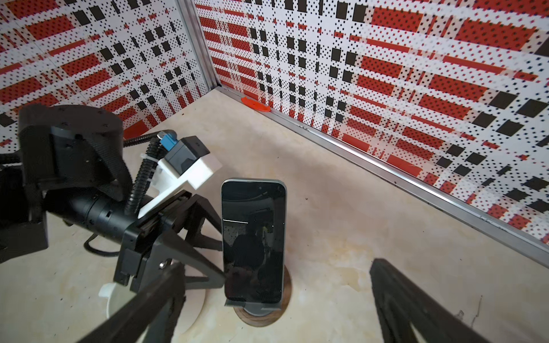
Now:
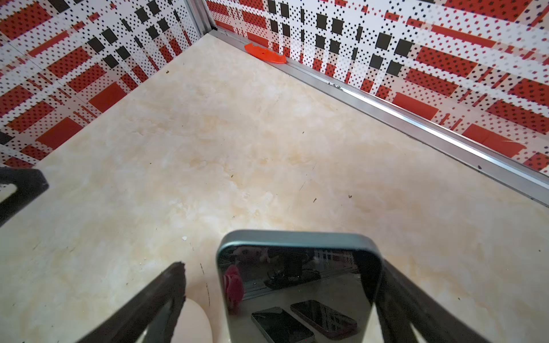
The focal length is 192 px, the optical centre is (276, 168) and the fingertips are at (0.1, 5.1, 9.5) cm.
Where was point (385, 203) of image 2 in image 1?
[329, 203]
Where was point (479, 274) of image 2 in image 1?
[385, 246]
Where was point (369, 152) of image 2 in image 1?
[321, 171]
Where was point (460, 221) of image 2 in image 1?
[376, 214]
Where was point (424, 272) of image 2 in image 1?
[351, 245]
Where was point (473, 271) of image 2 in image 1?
[381, 244]
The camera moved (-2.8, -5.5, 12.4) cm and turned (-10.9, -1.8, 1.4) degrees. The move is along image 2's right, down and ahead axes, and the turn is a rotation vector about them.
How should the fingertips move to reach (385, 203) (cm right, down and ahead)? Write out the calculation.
Same point in image 1: (329, 203)
Lens distortion: small
Without the rotation = (329, 203) rotated by (10.9, 1.8, -1.4) degrees = (335, 165)
Shift in x = 335 - 385 = -50 px
Pixels from centre = 335 - 276 = 59 px
Depth = (focal length * move right - pixels from centre * move ahead) / shift = (192 * (-2.8) - 59 * 12.4) / (-50) = (-537.6 - 731.6) / (-50) = -1269.2 / (-50) = 25.4 cm
Right of the camera: about 14.4 cm
Down from the camera: about 4.2 cm
From the fingertips = (right, down, depth) - fingertips = (14.4, 4.2, 25.4) - (0.1, 5.1, 9.5) = (14.3, -0.9, 15.9) cm
Is that point where the fingertips would close? no
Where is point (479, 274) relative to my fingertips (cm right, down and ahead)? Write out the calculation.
Same point in image 1: (385, 246)
Lens distortion: small
Without the rotation = (385, 246) rotated by (10.9, 1.8, -1.4) degrees = (388, 204)
Shift in x = 388 - 479 = -91 px
Pixels from centre = 388 - 276 = 112 px
Depth = (focal length * move right - pixels from centre * move ahead) / shift = (192 * (-2.8) - 112 * 12.4) / (-91) = (-537.6 - 1388.8) / (-91) = -1926.4 / (-91) = 21.2 cm
Right of the camera: about 22.5 cm
Down from the camera: about 11.0 cm
From the fingertips = (right, down, depth) - fingertips = (22.5, 11.0, 21.2) - (0.1, 5.1, 9.5) = (22.4, 5.9, 11.7) cm
Is that point where the fingertips would close? no
